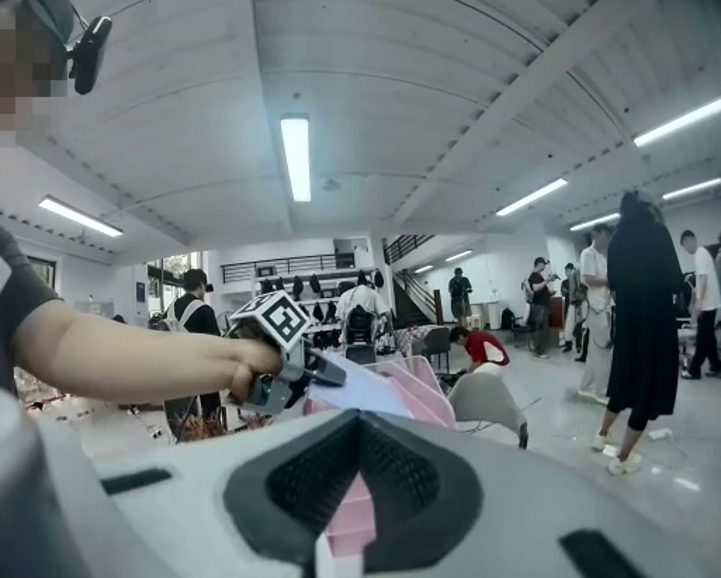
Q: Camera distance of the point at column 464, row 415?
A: 1.05 m
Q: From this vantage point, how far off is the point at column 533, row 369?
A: 2.62 m
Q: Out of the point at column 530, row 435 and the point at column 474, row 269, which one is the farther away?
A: The point at column 474, row 269
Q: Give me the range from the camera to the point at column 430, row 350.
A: 3.10 m
